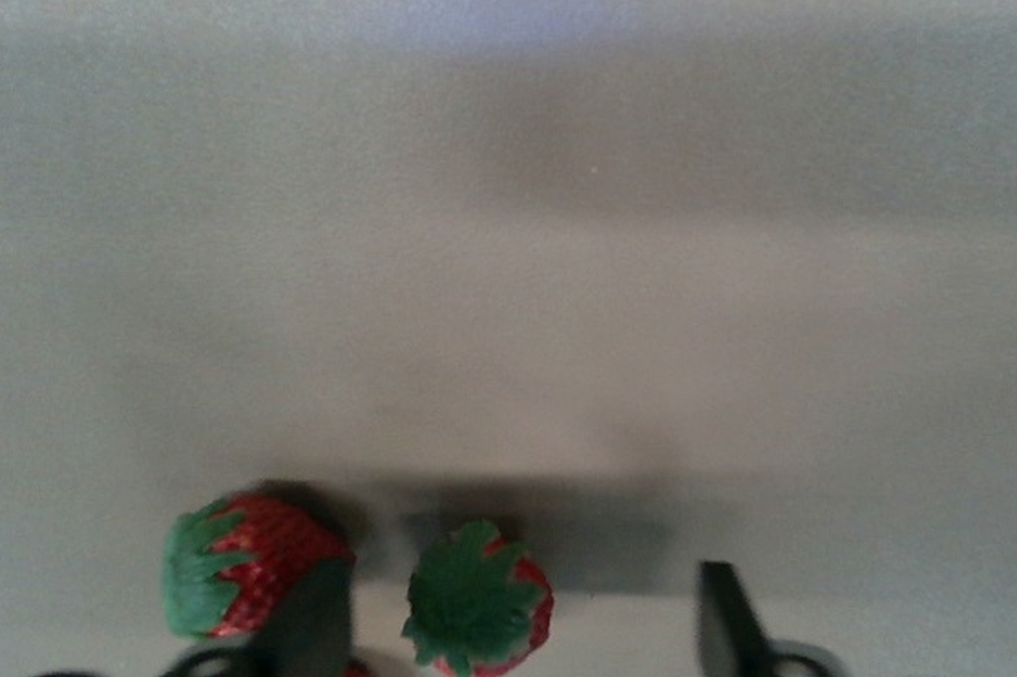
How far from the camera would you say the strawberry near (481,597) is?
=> About 14.6 centimeters.
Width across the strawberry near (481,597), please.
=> The strawberry near (481,597): about 2.9 centimeters.
